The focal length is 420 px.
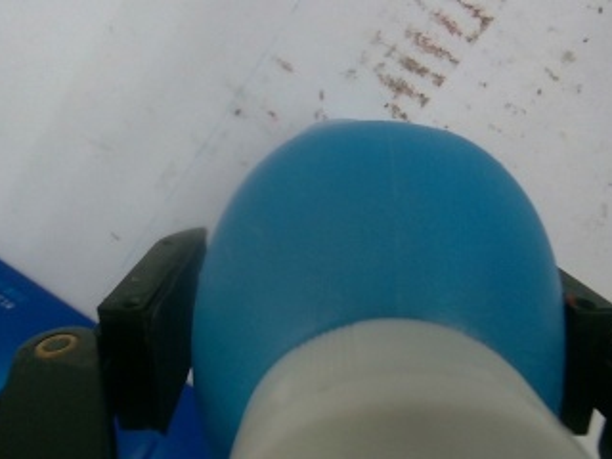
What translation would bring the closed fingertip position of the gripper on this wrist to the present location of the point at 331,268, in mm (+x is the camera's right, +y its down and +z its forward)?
(-2, -1, -46)

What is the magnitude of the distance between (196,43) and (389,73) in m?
0.097

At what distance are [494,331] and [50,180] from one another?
233mm

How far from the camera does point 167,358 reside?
81mm

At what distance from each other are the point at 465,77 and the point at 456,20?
0.089 feet

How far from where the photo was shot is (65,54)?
0.680 ft

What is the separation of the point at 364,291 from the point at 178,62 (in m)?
0.184

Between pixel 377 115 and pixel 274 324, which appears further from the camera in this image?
pixel 377 115

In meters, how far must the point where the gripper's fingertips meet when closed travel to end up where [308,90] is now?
0.121

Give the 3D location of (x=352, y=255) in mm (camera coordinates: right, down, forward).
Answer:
(8, 4, 68)

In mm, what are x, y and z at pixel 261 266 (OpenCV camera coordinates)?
(-8, 6, 71)

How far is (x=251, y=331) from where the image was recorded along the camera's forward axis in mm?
68

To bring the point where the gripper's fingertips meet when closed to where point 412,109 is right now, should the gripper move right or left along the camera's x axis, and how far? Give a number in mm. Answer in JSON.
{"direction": "right", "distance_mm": 47}

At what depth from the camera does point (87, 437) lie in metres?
0.052

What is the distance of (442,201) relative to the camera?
7.4 cm

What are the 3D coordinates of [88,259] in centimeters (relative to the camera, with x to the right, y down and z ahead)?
(-12.3, 1.7, 23.1)

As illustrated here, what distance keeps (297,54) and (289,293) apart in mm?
167

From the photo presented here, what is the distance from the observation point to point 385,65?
0.204m

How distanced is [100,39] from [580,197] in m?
0.264

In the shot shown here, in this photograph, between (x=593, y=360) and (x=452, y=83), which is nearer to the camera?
(x=593, y=360)

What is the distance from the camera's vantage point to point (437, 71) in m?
0.205

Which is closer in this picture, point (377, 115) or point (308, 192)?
point (308, 192)

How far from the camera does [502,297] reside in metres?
0.072

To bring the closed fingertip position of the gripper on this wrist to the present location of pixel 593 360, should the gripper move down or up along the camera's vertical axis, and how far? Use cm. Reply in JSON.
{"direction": "down", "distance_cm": 1.7}

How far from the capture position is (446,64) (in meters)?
0.205
